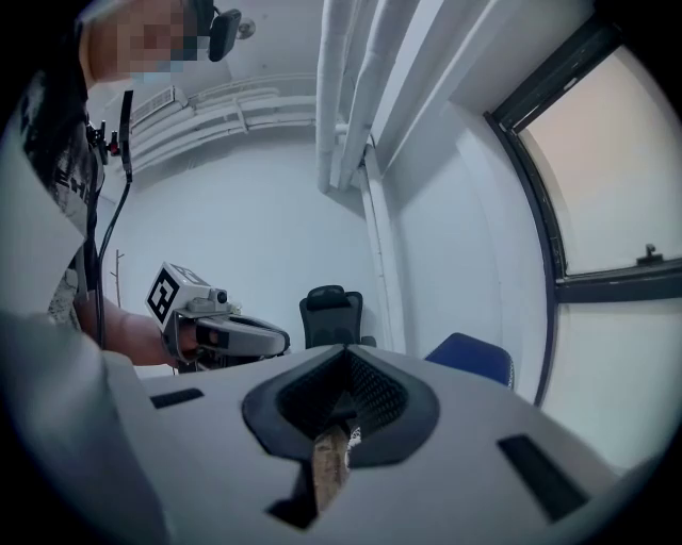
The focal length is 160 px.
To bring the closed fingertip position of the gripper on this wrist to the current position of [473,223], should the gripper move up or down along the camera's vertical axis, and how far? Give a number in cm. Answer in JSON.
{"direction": "up", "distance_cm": 24.5}

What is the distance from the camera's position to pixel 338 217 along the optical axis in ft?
4.919

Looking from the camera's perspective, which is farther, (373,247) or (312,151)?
(312,151)

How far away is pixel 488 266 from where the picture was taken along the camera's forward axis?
1.643 ft

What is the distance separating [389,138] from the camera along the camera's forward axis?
3.100 ft

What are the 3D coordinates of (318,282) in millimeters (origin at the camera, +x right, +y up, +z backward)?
(-226, -118, -1417)

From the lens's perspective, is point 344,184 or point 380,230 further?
point 344,184

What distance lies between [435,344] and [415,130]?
52.17 inches

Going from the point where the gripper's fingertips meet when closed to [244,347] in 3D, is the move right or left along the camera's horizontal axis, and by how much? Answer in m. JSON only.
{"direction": "left", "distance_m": 0.096}

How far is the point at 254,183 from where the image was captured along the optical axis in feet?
4.635

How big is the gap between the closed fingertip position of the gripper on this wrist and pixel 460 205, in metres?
0.790

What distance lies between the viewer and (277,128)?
1.486m

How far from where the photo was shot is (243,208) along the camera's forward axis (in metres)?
1.383

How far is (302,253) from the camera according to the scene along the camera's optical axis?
4.666 ft

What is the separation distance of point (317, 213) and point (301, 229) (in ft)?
0.715

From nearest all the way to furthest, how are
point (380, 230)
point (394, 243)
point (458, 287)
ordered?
point (458, 287) → point (380, 230) → point (394, 243)

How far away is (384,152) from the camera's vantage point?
108.2cm

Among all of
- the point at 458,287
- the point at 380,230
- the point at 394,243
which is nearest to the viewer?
the point at 458,287

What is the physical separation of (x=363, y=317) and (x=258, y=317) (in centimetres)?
96.2

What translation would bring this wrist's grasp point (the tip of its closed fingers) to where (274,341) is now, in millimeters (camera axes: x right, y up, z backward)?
(-67, -24, -50)

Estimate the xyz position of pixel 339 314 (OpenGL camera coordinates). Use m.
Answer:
(-0.032, -0.356, -1.237)

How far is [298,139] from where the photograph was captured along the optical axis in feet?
4.960

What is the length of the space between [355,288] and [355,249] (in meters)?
0.367

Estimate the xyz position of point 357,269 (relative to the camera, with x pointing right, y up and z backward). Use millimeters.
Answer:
(130, -4, -1479)

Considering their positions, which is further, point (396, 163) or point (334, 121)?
point (396, 163)

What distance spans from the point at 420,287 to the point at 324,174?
1182 mm

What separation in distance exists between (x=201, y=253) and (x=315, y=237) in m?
1.177
